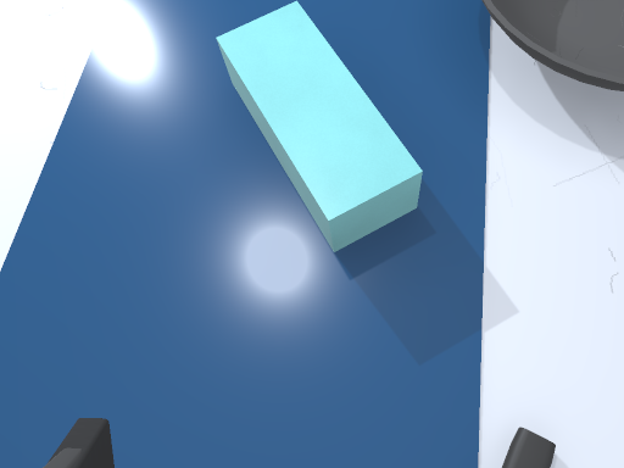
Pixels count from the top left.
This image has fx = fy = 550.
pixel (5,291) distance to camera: 24.4 cm
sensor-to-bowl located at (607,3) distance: 27.1 cm
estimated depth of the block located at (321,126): 22.4 cm
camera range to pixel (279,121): 22.7 cm
